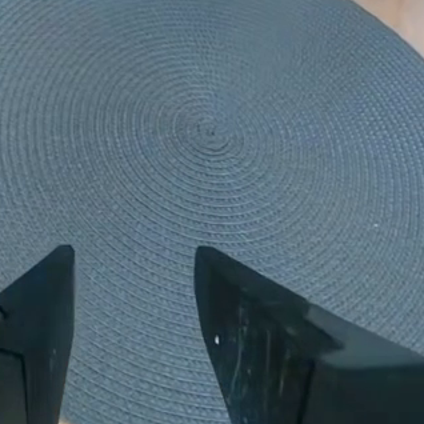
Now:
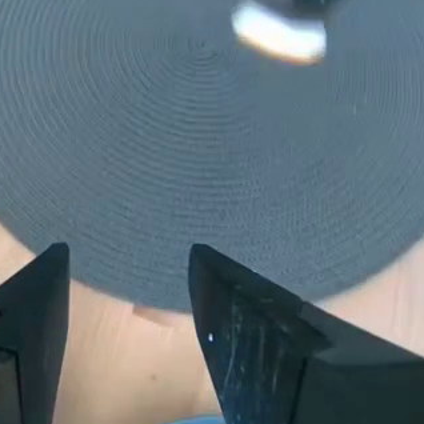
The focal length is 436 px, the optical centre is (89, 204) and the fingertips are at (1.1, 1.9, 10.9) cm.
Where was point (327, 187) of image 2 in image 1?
[345, 311]
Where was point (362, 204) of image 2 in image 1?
[387, 333]
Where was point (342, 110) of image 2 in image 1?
[363, 227]
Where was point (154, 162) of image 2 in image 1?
[149, 264]
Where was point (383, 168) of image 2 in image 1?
[406, 299]
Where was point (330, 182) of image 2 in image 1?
[348, 306]
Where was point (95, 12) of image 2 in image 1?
[97, 82]
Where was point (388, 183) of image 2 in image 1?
[414, 315]
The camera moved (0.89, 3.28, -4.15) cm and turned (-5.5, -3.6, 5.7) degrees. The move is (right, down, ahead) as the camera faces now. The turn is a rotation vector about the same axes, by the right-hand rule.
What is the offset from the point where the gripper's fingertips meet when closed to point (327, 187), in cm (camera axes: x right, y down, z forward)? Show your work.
Match in image 1: (345, 311)
Lens distortion: small
Corrected for the turn = (345, 311) rotated by (5.5, 3.6, -5.7) degrees = (386, 243)
Disparity in x = 386 − 327 = 59 px
Pixels from centre = 386 − 89 = 297 px
Depth = (focal length × move right − pixels from centre × move ahead) ÷ disparity = (436 × 0.89 − 297 × (-4.15)) ÷ 59 = (388.04 − (-1232.55)) ÷ 59 = 1620.59 ÷ 59 = 27.5 cm
Right of the camera ≈ 15.2 cm
Down from the camera ≈ -1.1 cm
Offset = (right, down, depth) − fingertips = (15.2, -1.1, 27.5) − (1.1, 1.9, 10.9) = (14.1, -3.0, 16.6) cm
Would closing now pinch that exact spot? no
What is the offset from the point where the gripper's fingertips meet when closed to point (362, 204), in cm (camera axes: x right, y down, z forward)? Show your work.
Match in image 1: (387, 333)
Lens distortion: small
Corrected for the turn = (387, 333) rotated by (5.5, 3.6, -5.7) degrees = (432, 262)
Disparity in x = 432 − 362 = 70 px
Pixels from centre = 432 − 89 = 343 px
Depth = (focal length × move right − pixels from centre × move ahead) ÷ disparity = (436 × 0.89 − 343 × (-4.15)) ÷ 70 = (388.04 − (-1423.45)) ÷ 70 = 1811.49 ÷ 70 = 25.9 cm
Right of the camera ≈ 16.4 cm
Down from the camera ≈ 0.0 cm
Offset = (right, down, depth) − fingertips = (16.4, 0.0, 25.9) − (1.1, 1.9, 10.9) = (15.3, -1.9, 15.0) cm
Would closing now pinch that exact spot? no
